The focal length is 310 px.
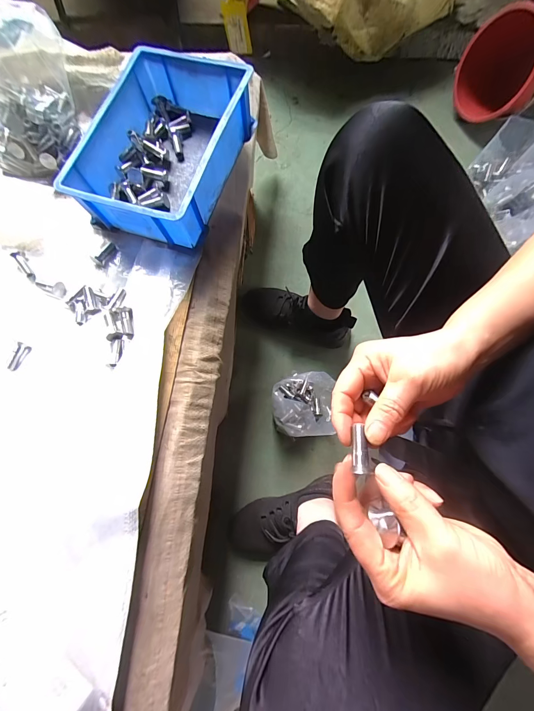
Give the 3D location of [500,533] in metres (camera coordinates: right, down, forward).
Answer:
(0.193, 0.147, 0.255)

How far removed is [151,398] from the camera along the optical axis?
364 mm

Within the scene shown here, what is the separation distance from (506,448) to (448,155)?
0.288 m

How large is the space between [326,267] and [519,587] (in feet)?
1.372

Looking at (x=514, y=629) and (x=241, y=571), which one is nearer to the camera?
(x=514, y=629)

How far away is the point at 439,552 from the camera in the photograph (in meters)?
0.177

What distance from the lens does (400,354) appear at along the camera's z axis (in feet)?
0.760

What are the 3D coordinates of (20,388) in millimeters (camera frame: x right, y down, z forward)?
(-289, 39, 363)

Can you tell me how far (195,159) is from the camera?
444 mm

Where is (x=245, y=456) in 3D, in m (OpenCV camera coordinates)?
(-0.046, 0.214, 0.651)

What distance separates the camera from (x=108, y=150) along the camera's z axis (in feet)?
1.335

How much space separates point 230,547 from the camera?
1.972 ft

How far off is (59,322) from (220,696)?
1.809 ft

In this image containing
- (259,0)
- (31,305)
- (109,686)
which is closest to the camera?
(109,686)

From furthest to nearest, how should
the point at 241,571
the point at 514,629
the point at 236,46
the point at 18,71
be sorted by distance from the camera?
1. the point at 236,46
2. the point at 241,571
3. the point at 18,71
4. the point at 514,629

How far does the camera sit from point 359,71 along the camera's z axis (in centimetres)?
84.7

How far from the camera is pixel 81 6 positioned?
80.2 centimetres

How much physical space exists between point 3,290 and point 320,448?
23.19 inches

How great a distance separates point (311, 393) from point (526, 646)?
1.529 feet

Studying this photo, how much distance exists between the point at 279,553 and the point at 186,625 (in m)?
0.163

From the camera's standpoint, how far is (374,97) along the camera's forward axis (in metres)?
0.899

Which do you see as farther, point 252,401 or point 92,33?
point 92,33

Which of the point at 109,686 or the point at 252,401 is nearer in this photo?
the point at 109,686
